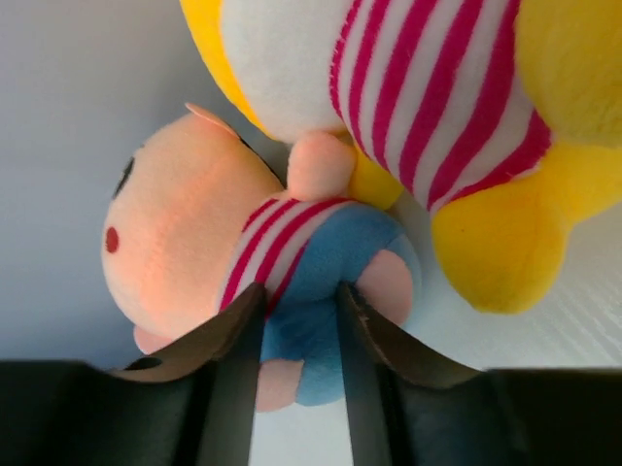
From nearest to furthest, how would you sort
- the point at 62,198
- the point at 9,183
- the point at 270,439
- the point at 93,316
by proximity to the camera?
the point at 9,183 → the point at 62,198 → the point at 270,439 → the point at 93,316

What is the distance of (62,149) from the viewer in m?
0.214

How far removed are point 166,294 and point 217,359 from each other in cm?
9.6

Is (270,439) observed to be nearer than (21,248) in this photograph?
No

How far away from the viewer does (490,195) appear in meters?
0.099

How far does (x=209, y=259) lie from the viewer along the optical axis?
0.518ft

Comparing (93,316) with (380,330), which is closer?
(380,330)

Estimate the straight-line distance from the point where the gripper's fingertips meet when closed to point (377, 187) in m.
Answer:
0.050

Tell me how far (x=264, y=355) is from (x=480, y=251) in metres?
0.082

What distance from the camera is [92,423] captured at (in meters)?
0.036

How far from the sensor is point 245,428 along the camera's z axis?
0.103 metres

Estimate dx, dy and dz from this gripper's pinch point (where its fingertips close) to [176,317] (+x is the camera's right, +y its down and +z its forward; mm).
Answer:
(-54, 15, 14)

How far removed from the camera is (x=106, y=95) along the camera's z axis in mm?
206

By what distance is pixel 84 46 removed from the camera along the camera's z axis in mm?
181

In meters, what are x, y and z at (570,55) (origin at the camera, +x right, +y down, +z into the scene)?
(0.048, -0.033, 0.070)

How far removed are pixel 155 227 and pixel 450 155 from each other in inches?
4.69

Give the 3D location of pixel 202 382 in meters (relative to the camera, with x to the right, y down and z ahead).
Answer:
(-0.018, 0.024, 0.062)

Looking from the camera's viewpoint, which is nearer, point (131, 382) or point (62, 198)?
point (131, 382)

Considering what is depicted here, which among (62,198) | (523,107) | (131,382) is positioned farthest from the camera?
(62,198)

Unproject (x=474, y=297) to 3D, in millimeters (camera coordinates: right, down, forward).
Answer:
(45, 17, 104)

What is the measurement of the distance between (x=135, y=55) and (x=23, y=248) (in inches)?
5.96

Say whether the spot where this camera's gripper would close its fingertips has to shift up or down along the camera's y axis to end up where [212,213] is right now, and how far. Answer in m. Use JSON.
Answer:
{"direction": "up", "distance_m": 0.030}

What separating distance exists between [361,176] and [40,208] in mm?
207

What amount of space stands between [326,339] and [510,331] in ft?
0.265

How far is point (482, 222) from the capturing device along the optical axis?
3.92 inches

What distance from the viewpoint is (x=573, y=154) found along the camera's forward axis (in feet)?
0.294

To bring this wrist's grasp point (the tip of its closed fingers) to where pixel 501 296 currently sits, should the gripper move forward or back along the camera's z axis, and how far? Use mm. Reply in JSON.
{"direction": "back", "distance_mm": 50}
